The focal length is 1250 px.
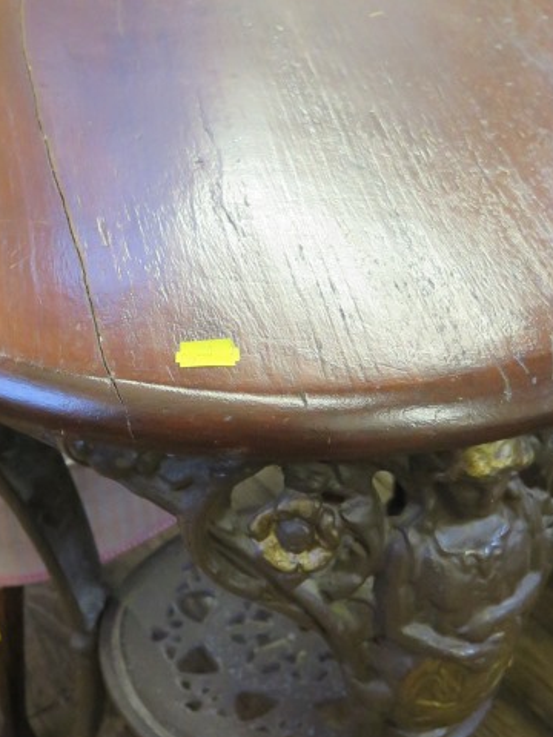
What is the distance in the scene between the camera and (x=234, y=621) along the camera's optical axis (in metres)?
1.18

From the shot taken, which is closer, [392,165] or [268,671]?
[392,165]

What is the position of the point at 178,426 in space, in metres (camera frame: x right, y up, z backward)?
(-0.04, -0.03, -0.56)

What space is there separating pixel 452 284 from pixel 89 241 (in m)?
0.19

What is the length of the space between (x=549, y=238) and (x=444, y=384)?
132mm

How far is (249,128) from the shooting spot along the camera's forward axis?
0.77m

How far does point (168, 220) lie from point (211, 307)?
92mm

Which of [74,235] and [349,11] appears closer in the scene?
[74,235]

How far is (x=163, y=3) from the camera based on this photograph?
3.16 feet

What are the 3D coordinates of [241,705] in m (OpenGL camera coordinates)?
(-0.03, -0.29, -1.07)

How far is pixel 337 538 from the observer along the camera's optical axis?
648mm

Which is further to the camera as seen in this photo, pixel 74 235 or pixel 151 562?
pixel 151 562

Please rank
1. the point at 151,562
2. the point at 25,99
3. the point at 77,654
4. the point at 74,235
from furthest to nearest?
the point at 151,562
the point at 77,654
the point at 25,99
the point at 74,235

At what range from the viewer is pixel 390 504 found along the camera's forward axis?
26.9 inches

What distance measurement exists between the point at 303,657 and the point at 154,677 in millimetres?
138

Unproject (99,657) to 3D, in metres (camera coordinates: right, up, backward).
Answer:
(-0.15, -0.25, -1.04)

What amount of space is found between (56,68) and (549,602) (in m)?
0.82

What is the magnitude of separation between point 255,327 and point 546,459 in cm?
18

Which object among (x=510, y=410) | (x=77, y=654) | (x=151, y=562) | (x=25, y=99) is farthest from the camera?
(x=151, y=562)

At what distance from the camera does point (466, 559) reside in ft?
2.12

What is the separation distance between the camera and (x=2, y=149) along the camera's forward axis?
755mm

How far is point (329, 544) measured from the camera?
65 centimetres

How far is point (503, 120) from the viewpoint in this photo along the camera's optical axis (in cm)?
76
